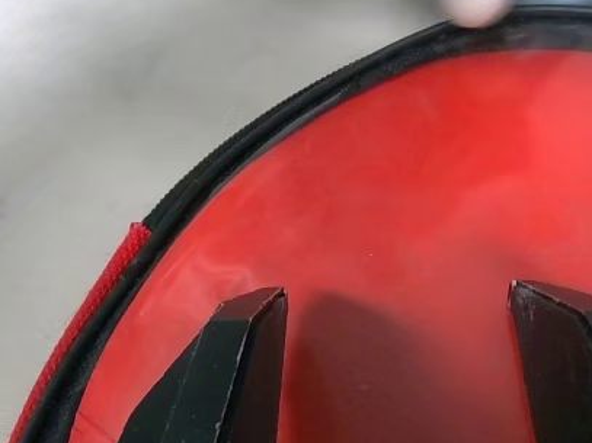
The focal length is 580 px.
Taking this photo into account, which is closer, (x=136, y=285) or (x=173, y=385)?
(x=173, y=385)

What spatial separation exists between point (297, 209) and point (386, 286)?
0.087ft

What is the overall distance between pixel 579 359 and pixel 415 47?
3.47 inches

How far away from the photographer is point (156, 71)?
0.169 m

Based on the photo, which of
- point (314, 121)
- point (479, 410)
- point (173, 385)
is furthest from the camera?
point (314, 121)

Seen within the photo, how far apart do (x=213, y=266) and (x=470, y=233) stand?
0.177ft

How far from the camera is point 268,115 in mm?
138

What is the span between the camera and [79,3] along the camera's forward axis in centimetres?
19.4

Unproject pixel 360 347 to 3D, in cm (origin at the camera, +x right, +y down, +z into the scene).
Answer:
(1.2, 2.4, 10.6)

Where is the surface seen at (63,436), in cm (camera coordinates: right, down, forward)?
(-4.5, 4.2, 11.1)

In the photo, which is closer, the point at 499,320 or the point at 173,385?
the point at 173,385

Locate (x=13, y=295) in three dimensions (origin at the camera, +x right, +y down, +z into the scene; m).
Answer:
(-0.069, 0.018, 0.144)

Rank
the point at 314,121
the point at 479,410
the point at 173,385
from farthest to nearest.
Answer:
the point at 314,121 > the point at 479,410 > the point at 173,385

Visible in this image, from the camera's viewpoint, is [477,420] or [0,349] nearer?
[477,420]

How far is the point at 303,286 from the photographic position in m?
0.116

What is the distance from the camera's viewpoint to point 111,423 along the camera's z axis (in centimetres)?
11.0

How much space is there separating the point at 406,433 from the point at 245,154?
0.073m

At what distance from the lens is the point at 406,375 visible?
0.102 m

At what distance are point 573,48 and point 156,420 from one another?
11.5 centimetres

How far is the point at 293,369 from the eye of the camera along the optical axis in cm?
10.7

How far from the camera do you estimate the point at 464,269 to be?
110mm

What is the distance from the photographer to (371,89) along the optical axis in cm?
13.5

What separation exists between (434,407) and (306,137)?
6.6 cm
